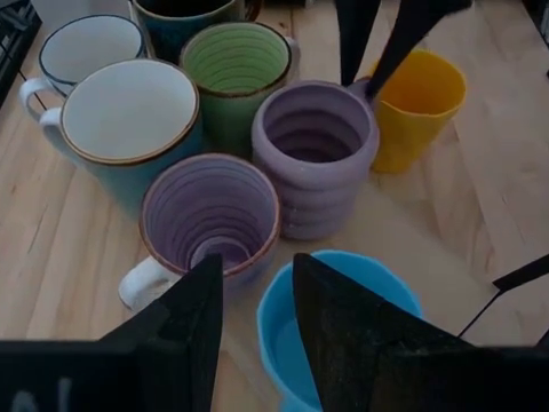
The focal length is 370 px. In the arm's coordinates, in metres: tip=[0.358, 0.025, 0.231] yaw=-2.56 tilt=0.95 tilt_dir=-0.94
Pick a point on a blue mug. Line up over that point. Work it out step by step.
Blue mug: at (371, 269)
Going straight down, the gripper lands at: (264, 352)
Error right in the image: about 0.062 m
Error up in the image: about 0.043 m
Image right, in the arm's axes = (cos(yaw), sin(yaw)) = (cos(-2.56), sin(-2.56)) = (-0.836, -0.549)
Image up, in the arm's axes = (-sin(yaw), cos(yaw)) = (0.549, -0.836)
Move = error right * image right + error up * image up = 0.062 * (-0.836, -0.549) + 0.043 * (0.549, -0.836) = (-0.028, -0.070) m
Target = tip + move = (0.358, 0.025) + (-0.028, -0.070) = (0.330, -0.045) m
Distance to move = sqrt((-0.028)^2 + (-0.070)^2) = 0.075 m
Lined up already (within 0.02 m)? 0.075 >= 0.02, so no
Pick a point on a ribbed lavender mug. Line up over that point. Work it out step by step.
Ribbed lavender mug: at (315, 126)
Going straight down, the gripper lands at: (264, 352)
Error right in the image: about 0.048 m
Error up in the image: about 0.166 m
Image right, in the arm's axes = (cos(yaw), sin(yaw)) = (cos(-2.56), sin(-2.56)) = (-0.836, -0.549)
Image up, in the arm's axes = (-sin(yaw), cos(yaw)) = (0.549, -0.836)
Move = error right * image right + error up * image up = 0.048 * (-0.836, -0.549) + 0.166 * (0.549, -0.836) = (0.051, -0.165) m
Target = tip + move = (0.358, 0.025) + (0.051, -0.165) = (0.409, -0.140) m
Distance to move = sqrt(0.051^2 + (-0.165)^2) = 0.173 m
Lined up already (within 0.02 m)? 0.173 >= 0.02, so no
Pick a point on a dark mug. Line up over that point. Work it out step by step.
Dark mug: at (160, 21)
Going straight down, the gripper lands at: (264, 352)
Error right in the image: about -0.071 m
Error up in the image: about 0.254 m
Image right, in the arm's axes = (cos(yaw), sin(yaw)) = (cos(-2.56), sin(-2.56)) = (-0.836, -0.549)
Image up, in the arm's axes = (-sin(yaw), cos(yaw)) = (0.549, -0.836)
Move = error right * image right + error up * image up = -0.071 * (-0.836, -0.549) + 0.254 * (0.549, -0.836) = (0.199, -0.173) m
Target = tip + move = (0.358, 0.025) + (0.199, -0.173) = (0.557, -0.148) m
Distance to move = sqrt(0.199^2 + (-0.173)^2) = 0.264 m
Lined up already (within 0.02 m)? 0.264 >= 0.02, so no
